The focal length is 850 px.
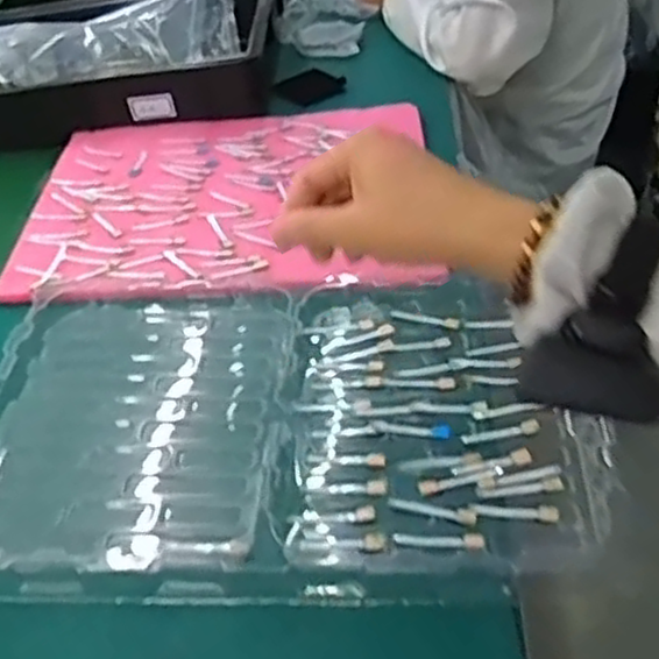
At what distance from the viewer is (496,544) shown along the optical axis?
21.74 inches

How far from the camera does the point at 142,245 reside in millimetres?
846

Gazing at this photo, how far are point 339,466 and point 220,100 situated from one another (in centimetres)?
58.8

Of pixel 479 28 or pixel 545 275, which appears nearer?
pixel 545 275

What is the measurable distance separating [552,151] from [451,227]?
102.7 cm

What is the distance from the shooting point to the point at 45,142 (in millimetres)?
1078

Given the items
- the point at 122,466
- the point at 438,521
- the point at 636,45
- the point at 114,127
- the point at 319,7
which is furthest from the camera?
the point at 636,45

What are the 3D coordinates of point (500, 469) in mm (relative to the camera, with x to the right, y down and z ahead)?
(121, 100, 596)

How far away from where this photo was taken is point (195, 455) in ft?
2.10

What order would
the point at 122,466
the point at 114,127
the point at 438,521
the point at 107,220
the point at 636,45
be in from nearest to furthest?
1. the point at 438,521
2. the point at 122,466
3. the point at 107,220
4. the point at 114,127
5. the point at 636,45

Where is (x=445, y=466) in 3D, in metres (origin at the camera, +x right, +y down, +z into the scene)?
(0.084, 0.099, 0.609)

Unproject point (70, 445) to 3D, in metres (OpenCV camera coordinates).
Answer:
(-0.200, 0.090, 0.665)

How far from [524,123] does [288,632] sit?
3.381 ft

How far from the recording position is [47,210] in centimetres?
90.9

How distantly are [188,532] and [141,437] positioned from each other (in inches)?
4.16

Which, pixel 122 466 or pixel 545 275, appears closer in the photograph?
pixel 545 275

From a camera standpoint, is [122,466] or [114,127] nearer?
[122,466]

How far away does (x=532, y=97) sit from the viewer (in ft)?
4.34

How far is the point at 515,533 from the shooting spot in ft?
1.85

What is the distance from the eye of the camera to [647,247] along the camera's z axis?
397mm

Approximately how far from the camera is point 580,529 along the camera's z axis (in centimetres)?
56.4

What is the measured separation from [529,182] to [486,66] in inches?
8.28

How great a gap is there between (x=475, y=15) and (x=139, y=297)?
61.3cm
